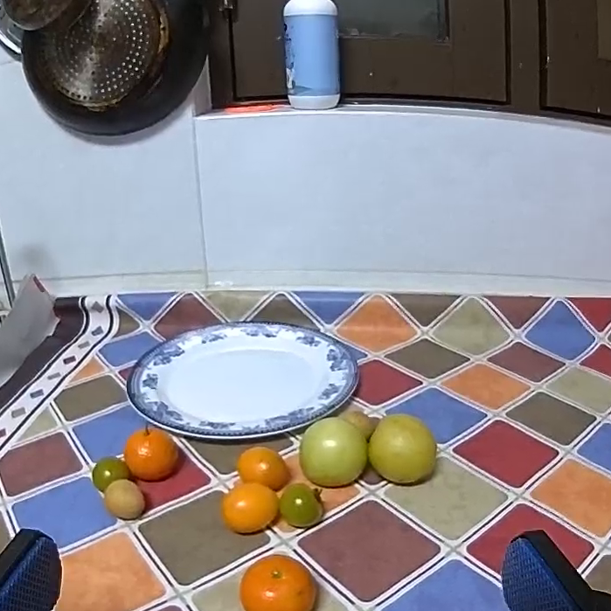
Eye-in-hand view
The Euclidean distance from the white plate @ (243, 378) to the orange @ (151, 453) measures 6 inches.
The depth of the small yellowish fruit @ (125, 498) is 14 inches.
The small green citrus @ (300, 504) has a depth from the camera of 13 inches.
